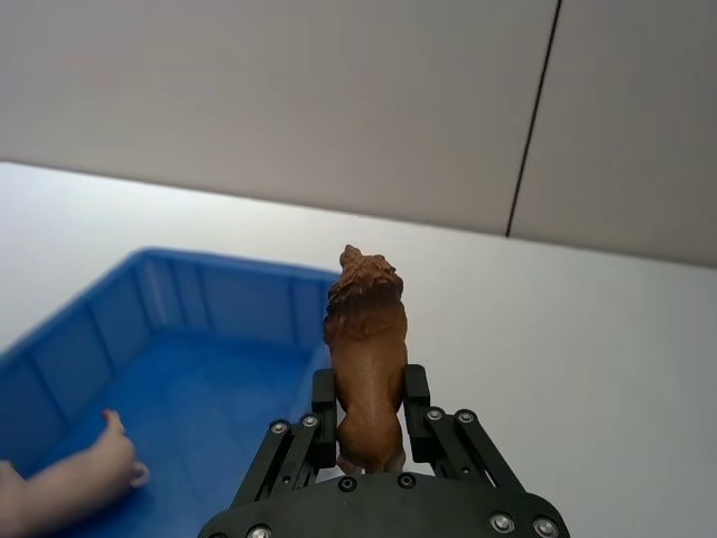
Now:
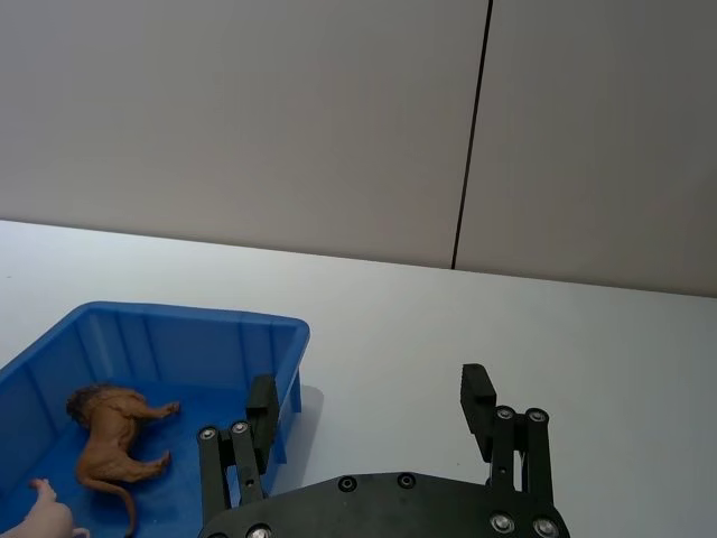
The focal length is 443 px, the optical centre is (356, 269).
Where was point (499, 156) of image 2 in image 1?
[572, 117]
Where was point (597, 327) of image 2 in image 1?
[665, 309]
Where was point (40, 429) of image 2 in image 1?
[100, 366]
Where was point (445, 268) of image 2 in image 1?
[501, 235]
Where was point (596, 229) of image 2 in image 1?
[674, 202]
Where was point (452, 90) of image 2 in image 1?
[526, 41]
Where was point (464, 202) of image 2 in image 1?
[528, 166]
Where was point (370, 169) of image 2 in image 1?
[429, 127]
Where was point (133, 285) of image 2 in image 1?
[186, 234]
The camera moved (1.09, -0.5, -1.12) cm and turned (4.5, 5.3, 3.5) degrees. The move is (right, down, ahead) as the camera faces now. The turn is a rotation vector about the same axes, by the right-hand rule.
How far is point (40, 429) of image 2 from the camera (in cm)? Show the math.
Same point in image 1: (100, 366)
Lens distortion: small
Corrected for the turn = (100, 366) rotated by (-4.5, -5.3, -3.5) degrees = (43, 429)
Shift in x = 43 - 40 = 3 px, too small to triangulate
Estimated depth ~ 29.0 cm
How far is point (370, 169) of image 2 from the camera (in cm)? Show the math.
Same point in image 1: (429, 127)
Lens distortion: small
Corrected for the turn = (429, 127) rotated by (-4.5, -5.3, -3.5) degrees = (379, 163)
Shift in x = 379 - 370 = 9 px, too small to triangulate
Estimated depth ~ 51.8 cm
